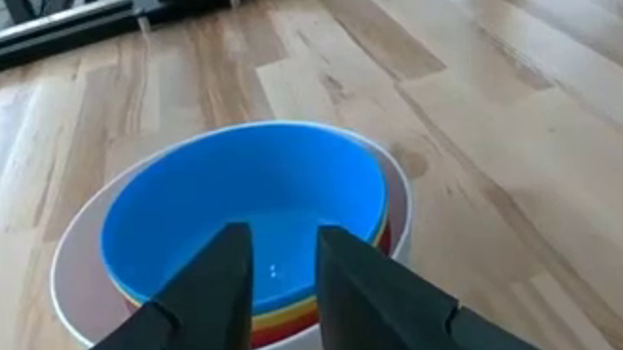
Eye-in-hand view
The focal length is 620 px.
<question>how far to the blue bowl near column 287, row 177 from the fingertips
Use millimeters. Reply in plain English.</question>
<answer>Right now, the blue bowl is 208 millimeters from the gripper tips.</answer>
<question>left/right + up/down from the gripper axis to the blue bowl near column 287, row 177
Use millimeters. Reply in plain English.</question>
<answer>The in-plane displacement from the gripper axis to the blue bowl near column 287, row 177 amounts to 18 millimeters right and 62 millimeters down.</answer>
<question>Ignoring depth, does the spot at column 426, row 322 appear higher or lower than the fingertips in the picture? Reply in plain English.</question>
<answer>In the picture, the spot at column 426, row 322 appears lower than the fingertips.</answer>
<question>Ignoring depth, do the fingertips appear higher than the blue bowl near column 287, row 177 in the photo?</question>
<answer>No.</answer>
